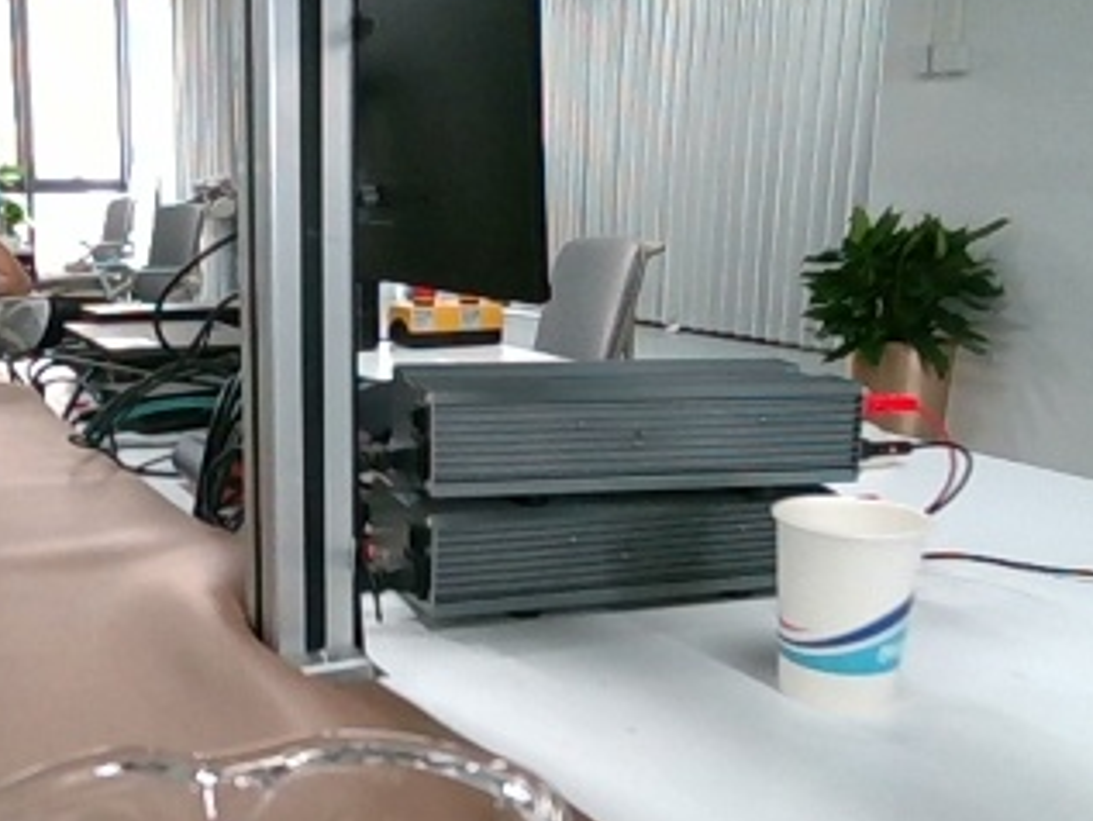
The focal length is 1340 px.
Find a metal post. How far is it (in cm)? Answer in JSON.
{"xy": [315, 450], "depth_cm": 58.0}
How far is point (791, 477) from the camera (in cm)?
72.6
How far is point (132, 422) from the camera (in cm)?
118.0
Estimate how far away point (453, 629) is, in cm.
69.7
